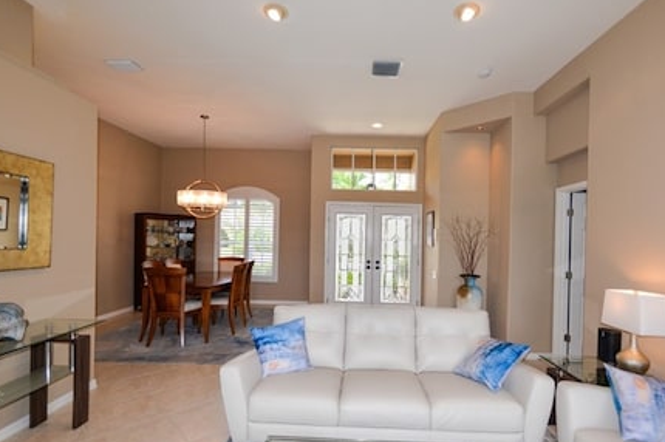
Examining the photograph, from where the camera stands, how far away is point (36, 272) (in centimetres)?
316

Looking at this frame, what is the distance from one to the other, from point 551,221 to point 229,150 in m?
6.21

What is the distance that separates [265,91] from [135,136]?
148 inches

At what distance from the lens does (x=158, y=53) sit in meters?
3.89

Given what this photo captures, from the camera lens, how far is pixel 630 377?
1774mm

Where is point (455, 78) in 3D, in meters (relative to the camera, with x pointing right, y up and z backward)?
(1.35, 1.54, -4.00)

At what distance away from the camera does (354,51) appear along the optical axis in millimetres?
3571

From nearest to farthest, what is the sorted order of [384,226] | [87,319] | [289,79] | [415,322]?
[415,322]
[87,319]
[289,79]
[384,226]

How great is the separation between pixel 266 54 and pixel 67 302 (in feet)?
8.98

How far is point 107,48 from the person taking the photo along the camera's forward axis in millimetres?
3875

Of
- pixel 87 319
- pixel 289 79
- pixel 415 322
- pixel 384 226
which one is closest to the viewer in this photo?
pixel 415 322

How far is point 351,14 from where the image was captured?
116 inches

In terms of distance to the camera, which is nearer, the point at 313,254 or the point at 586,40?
the point at 586,40

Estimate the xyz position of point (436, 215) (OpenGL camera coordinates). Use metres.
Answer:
(1.52, 0.07, -5.29)

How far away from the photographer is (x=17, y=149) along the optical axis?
3004 mm

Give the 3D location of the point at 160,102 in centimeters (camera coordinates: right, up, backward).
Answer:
(-223, 157, -543)

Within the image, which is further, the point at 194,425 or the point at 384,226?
the point at 384,226

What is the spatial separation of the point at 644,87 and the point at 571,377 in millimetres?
2119

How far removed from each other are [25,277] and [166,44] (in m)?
2.23

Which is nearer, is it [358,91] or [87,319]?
[87,319]

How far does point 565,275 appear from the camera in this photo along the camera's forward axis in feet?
13.3

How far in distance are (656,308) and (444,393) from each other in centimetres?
134

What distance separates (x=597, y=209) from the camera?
9.91 ft
